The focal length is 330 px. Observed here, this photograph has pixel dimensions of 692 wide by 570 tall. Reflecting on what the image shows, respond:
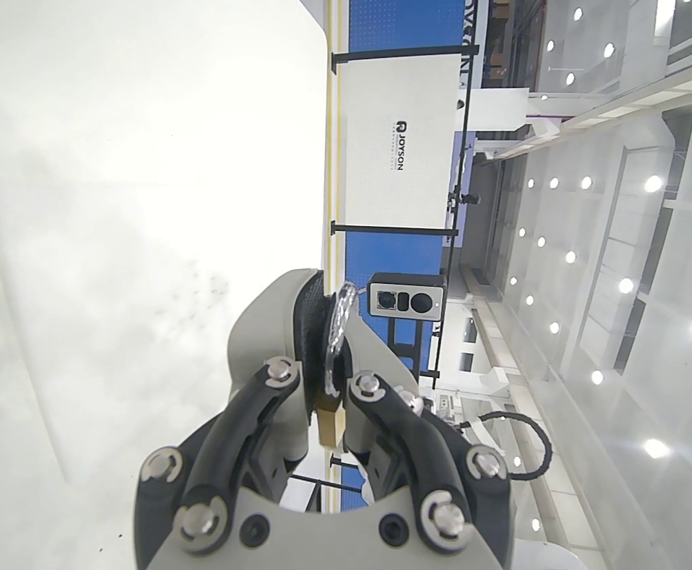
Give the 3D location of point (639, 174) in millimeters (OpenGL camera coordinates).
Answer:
(4835, 1821, -5383)

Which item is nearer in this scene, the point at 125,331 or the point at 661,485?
the point at 125,331

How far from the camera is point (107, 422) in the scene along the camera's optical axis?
0.764 ft

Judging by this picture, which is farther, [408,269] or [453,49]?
[408,269]

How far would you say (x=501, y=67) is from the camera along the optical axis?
7144 mm

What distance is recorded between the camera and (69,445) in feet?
0.668

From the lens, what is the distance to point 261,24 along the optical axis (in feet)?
1.279

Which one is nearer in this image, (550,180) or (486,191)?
(550,180)

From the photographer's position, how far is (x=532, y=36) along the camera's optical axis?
6773 mm

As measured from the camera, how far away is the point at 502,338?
7593 mm

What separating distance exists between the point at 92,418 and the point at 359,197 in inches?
122.35

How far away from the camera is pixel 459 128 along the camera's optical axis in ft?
9.510

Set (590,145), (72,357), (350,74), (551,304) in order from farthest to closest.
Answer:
1. (551,304)
2. (590,145)
3. (350,74)
4. (72,357)

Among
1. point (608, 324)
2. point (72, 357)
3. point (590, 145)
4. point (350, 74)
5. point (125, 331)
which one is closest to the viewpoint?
point (72, 357)

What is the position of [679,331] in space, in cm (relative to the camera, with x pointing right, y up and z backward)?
(490.4, -66.7, -466.0)

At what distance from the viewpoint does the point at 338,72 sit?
9.446ft

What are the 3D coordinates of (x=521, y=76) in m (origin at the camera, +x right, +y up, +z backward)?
(3.719, 4.405, -7.068)

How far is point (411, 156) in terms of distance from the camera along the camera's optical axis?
292.0 cm

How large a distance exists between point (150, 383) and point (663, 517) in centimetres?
730.0

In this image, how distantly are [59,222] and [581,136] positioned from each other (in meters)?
8.597

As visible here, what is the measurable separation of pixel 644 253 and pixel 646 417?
261.8 centimetres

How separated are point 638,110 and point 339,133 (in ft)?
18.081

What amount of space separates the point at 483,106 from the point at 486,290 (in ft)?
13.285
